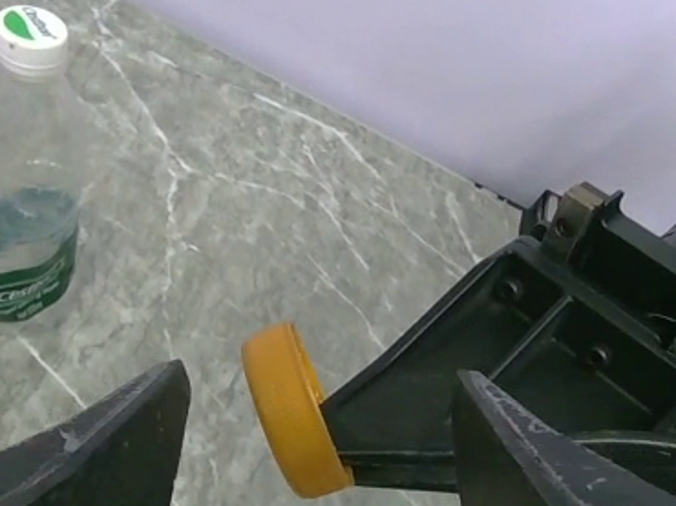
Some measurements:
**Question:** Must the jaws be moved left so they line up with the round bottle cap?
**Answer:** yes

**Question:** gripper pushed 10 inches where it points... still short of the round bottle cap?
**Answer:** no

